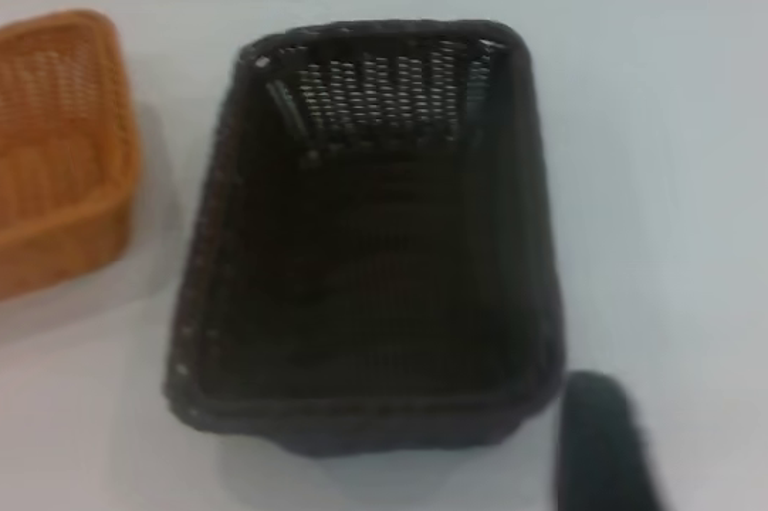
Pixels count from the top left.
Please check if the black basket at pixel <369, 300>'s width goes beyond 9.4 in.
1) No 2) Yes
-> 1
